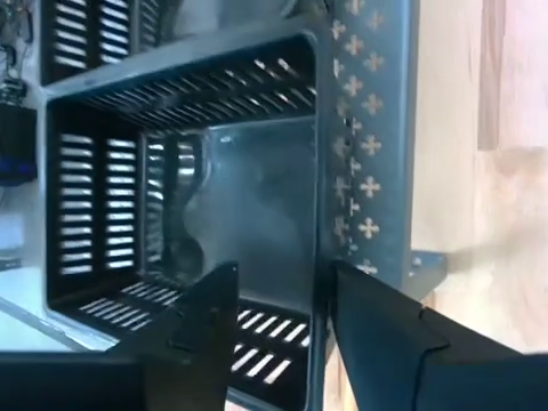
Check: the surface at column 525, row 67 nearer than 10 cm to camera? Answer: No.
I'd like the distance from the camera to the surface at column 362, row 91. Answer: The camera is 12.3 cm from the surface at column 362, row 91.
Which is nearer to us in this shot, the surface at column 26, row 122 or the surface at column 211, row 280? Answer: That's the surface at column 211, row 280.
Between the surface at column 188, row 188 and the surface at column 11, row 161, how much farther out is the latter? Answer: Roughly 203.8 cm farther from the camera.
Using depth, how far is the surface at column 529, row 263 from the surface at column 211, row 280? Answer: I get 22.1 cm.
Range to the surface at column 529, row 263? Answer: 23.1 cm or so.
